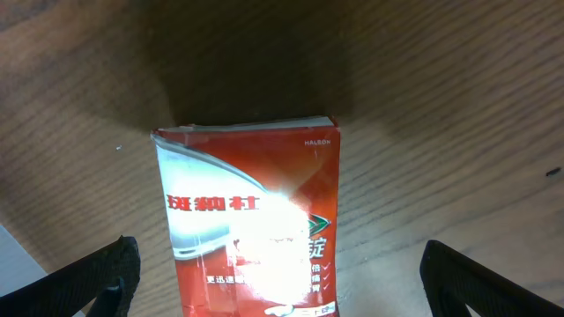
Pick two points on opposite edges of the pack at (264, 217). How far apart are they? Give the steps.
Real span ≈ 6.6 cm
Opposite edges: (167, 219), (335, 216)
Span in the image = √((335 - 167)² + (219 - 216)²) = 168 px
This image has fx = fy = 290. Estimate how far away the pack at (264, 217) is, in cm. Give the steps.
Distance = focal length × real span / span in the image = 290 × 6.6 / 168 = 11.4 cm
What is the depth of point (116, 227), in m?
0.149
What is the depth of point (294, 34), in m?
0.121
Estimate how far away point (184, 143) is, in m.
0.104
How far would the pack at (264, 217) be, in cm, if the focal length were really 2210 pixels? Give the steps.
Distance = focal length × real span / span in the image = 2210 × 6.6 / 168 = 86.8 cm
